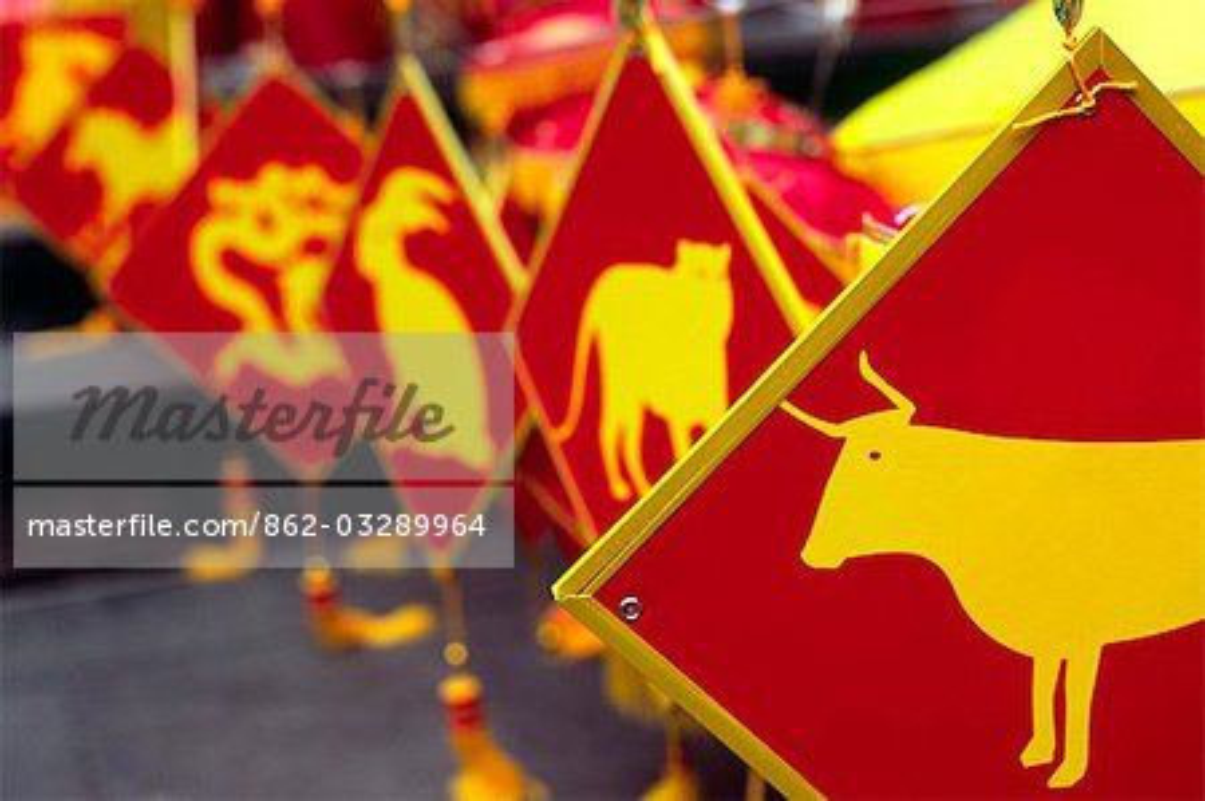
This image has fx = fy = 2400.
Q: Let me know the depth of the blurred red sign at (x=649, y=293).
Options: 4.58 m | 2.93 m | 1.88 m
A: 1.88 m
